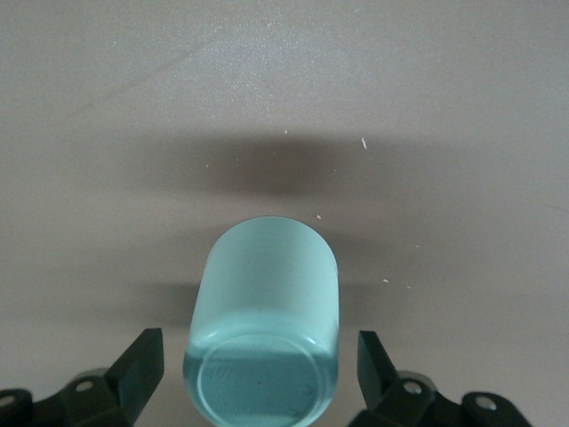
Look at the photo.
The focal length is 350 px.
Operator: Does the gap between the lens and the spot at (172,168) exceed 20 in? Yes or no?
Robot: No.
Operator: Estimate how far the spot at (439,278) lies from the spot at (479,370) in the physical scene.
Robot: Estimated: 2.8 in.
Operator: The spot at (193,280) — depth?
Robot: I'd say 7.8 in.
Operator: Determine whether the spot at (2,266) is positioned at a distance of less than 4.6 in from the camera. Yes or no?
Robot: No.
